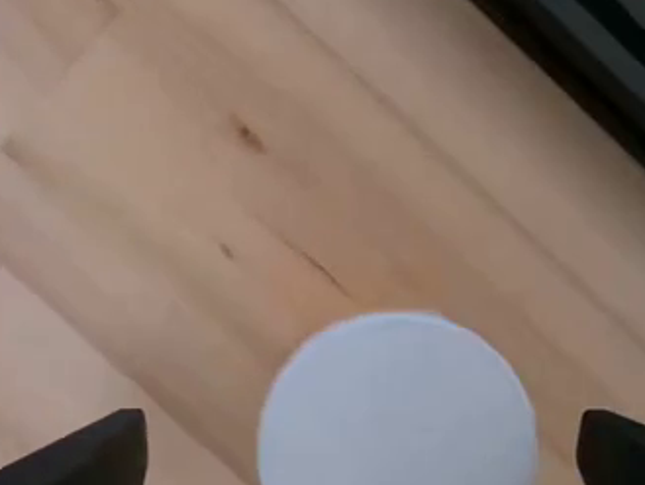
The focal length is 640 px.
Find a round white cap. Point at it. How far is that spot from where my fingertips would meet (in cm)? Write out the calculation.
Where the fingertips would meet: at (374, 433), depth ≈ 10.9 cm
Round white cap: at (396, 425), depth ≈ 10.2 cm
Ahead = object depth - fingertip depth = 10.2 - 10.9 = -0.7 cm
Right of the fingertips ≈ 0.3 cm
Down from the fingertips ≈ -0.2 cm
Straight-line distance = sqrt(ahead^2 + right^2 + down^2) = sqrt((-0.7)^2 + 0.3^2 + (-0.2)^2) = 0.8 cm
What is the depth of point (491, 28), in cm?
16.6
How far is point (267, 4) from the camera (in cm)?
16.3
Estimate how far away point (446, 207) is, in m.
0.168
